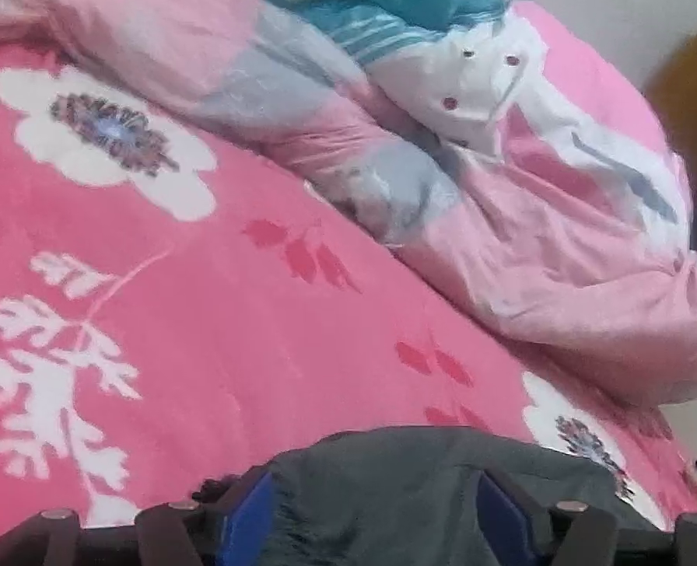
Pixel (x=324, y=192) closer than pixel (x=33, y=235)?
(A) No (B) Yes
A
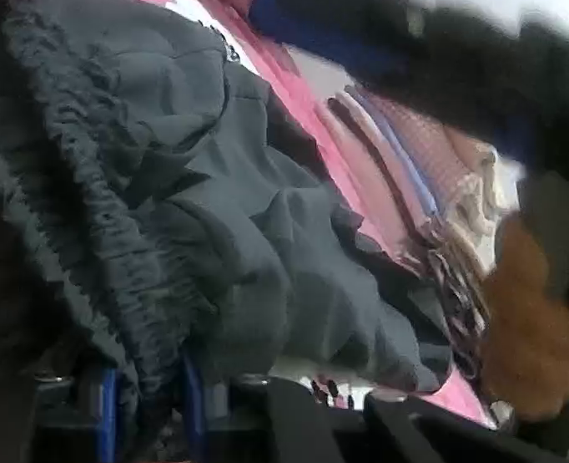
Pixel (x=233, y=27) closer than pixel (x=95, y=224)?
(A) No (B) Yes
A
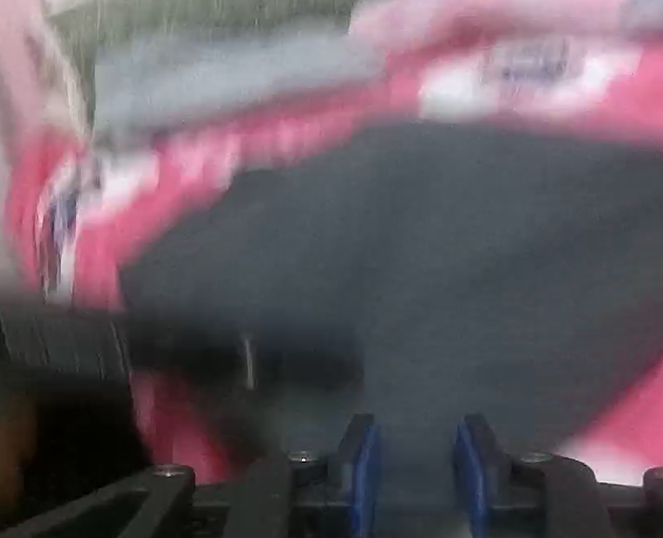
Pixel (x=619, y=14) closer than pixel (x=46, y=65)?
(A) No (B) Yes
B
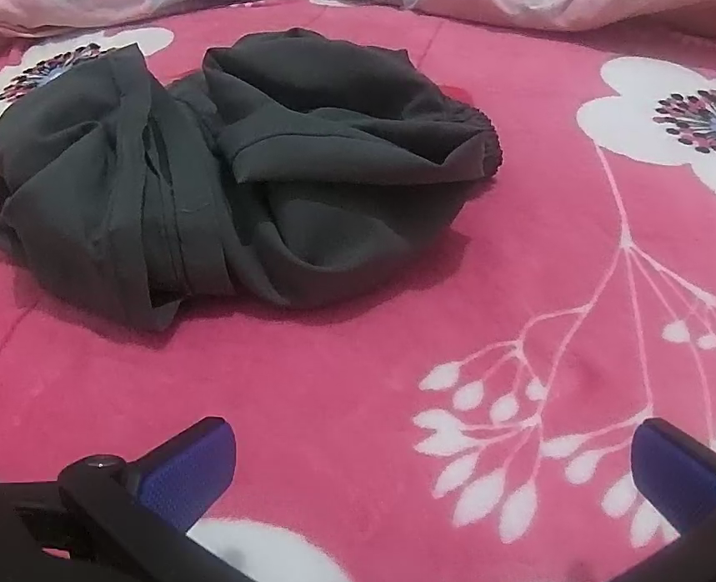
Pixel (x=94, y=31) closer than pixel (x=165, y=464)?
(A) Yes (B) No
B
